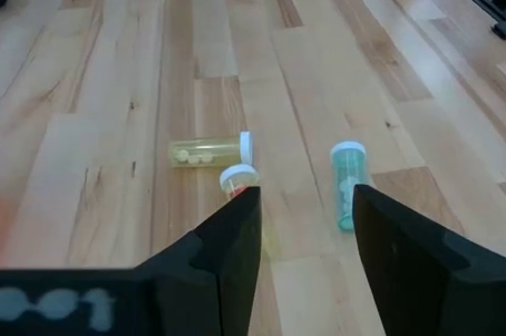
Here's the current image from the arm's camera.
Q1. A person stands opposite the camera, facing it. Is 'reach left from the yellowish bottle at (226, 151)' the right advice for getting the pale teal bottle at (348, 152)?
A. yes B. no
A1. A

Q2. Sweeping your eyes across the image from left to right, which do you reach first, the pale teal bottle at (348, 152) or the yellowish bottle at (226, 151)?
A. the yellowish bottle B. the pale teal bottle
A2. A

